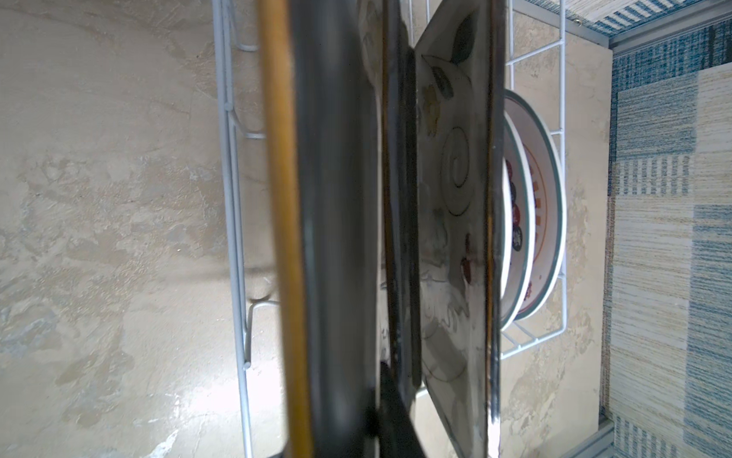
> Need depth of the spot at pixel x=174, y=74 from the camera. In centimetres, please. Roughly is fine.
Roughly 23 cm from the viewpoint.
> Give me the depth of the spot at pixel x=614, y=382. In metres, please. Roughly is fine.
Somewhere near 0.66 m.
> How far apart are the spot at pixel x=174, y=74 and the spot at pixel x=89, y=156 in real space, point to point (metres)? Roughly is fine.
That's roughly 0.09 m.
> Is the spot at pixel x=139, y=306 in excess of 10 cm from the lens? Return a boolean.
true
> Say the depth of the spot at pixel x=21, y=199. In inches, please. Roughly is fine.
Somewhere near 8 in.
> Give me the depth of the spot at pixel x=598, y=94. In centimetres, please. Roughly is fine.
Roughly 54 cm from the viewpoint.
